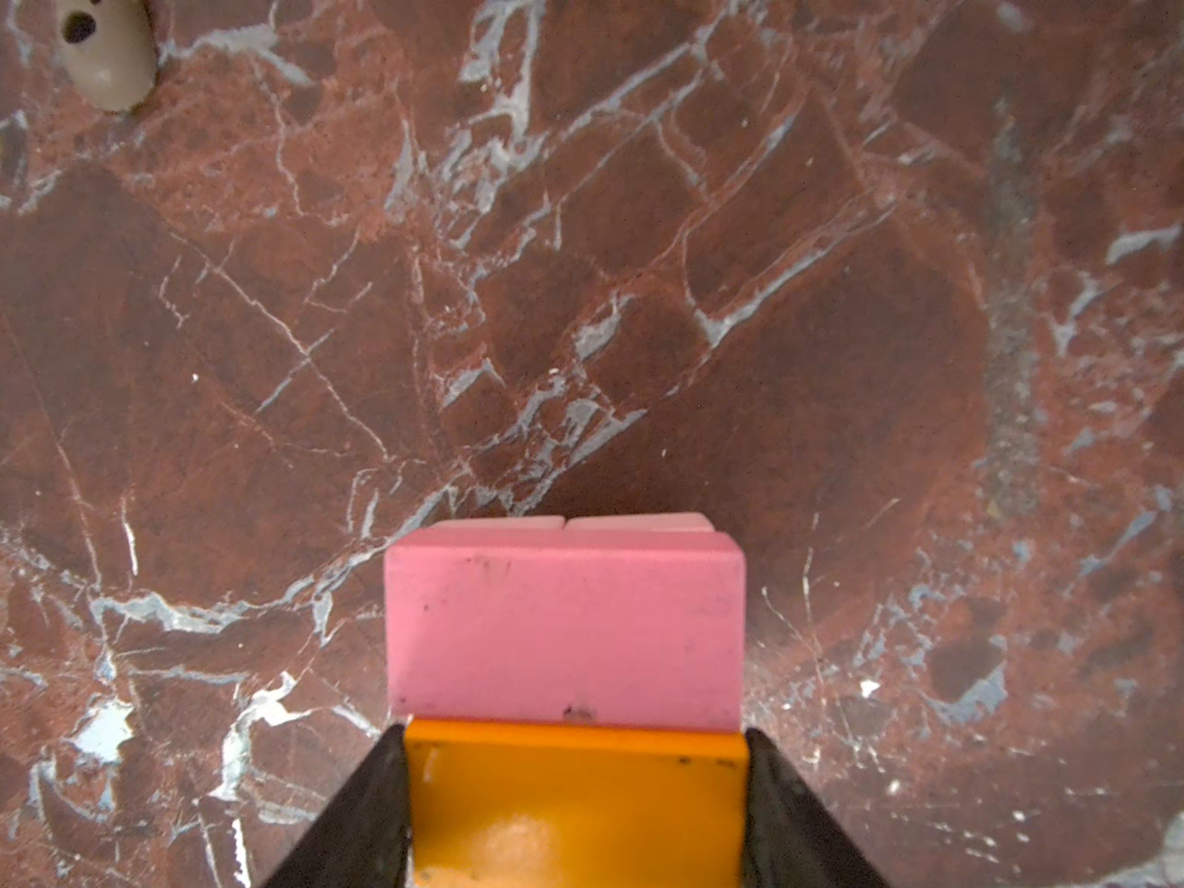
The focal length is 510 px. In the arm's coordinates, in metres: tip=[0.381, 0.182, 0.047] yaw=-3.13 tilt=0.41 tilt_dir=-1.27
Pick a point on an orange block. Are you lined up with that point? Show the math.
Orange block: at (549, 811)
Going straight down, the gripper lands at: (562, 750)
Error right in the picture ≈ 0.000 m
Error up in the picture ≈ -0.002 m
Picture right, in the arm's axes = (cos(yaw), sin(yaw)) = (cos(-3.13), sin(-3.13)) = (-1.000, -0.012)
Picture up, in the arm's axes = (-sin(yaw), cos(yaw)) = (0.012, -1.000)
Move = error right × picture right + error up × picture up = 0.000 × (-1.000, -0.012) + (-0.002) × (0.012, -1.000) = (0.000, 0.002) m
Goal = tip + move = (0.381, 0.182) + (0.000, 0.002) = (0.381, 0.184) m
Length of the move = √(0.000² + 0.002²) = 0.002 m
Lined up (within 0.02 m)? 0.002 < 0.02, so yes
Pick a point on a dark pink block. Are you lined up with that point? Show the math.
Dark pink block: at (538, 626)
Going straight down, the gripper lands at: (562, 750)
Error right in the picture ≈ -0.003 m
Error up in the picture ≈ 0.025 m
Picture right, in the arm's axes = (cos(yaw), sin(yaw)) = (cos(-3.13), sin(-3.13)) = (-1.000, -0.012)
Picture up, in the arm's axes = (-sin(yaw), cos(yaw)) = (0.012, -1.000)
Move = error right × picture right + error up × picture up = -0.003 × (-1.000, -0.012) + 0.025 × (0.012, -1.000) = (0.003, -0.025) m
Goal = tip + move = (0.381, 0.182) + (0.003, -0.025) = (0.384, 0.157) m
Length of the move = √(0.003² + (-0.025)²) = 0.025 m
Lined up (within 0.02 m)? 0.025 ≥ 0.02, so no
